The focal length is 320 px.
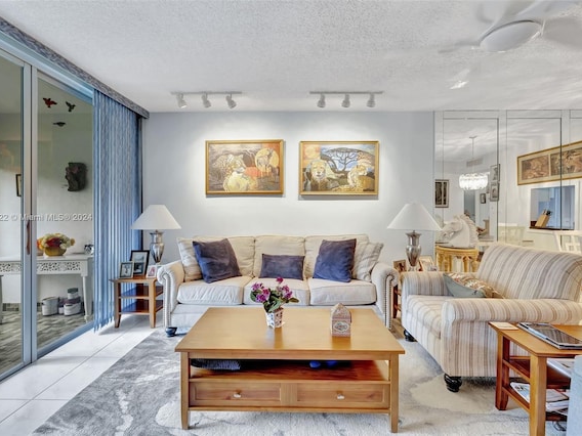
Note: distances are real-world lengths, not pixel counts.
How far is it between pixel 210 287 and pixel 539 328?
2.56 m

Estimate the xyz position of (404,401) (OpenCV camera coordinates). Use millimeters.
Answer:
(721, 1172, 2025)

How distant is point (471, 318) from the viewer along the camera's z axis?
2.04 metres

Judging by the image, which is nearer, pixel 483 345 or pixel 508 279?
pixel 483 345

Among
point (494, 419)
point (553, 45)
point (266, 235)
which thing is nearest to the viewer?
point (494, 419)

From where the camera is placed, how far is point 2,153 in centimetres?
235

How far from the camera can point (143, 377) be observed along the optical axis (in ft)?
7.56

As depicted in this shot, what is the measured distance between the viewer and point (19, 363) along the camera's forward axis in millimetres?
2414

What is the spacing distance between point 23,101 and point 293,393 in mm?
2922

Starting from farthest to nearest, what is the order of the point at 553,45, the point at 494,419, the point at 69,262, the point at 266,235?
1. the point at 266,235
2. the point at 69,262
3. the point at 553,45
4. the point at 494,419

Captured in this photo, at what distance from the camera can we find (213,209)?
412 centimetres

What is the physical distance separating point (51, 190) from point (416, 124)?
4078 mm

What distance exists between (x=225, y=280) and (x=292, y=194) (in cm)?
144

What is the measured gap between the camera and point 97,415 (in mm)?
1866

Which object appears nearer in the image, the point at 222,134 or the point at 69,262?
the point at 69,262

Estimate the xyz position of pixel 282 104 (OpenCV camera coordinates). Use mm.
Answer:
(-105, -1351, 3779)

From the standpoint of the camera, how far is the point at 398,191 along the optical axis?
4095 millimetres

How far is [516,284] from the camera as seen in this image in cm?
250

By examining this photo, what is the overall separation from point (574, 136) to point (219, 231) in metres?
4.74

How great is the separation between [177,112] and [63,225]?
1.95 m

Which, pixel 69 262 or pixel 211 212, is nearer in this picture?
pixel 69 262

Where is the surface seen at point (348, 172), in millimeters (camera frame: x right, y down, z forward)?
(736, -581, 4040)

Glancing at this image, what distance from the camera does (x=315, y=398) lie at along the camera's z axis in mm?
1740
